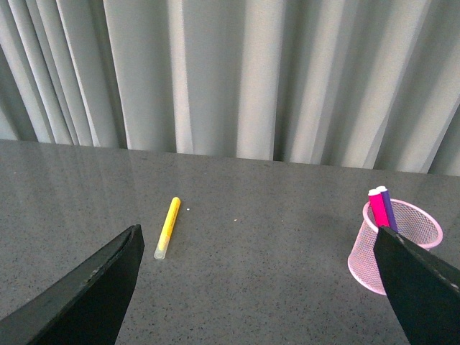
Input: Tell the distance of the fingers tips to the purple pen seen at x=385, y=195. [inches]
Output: ~12.4 in
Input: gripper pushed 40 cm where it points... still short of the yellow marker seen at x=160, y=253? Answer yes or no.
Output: no
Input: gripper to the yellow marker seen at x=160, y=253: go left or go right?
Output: left
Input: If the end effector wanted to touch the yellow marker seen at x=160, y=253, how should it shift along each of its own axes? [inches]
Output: 4.3 in left, 9.2 in down, 8.9 in forward
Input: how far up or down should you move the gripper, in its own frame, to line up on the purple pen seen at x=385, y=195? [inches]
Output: 5.1 in down
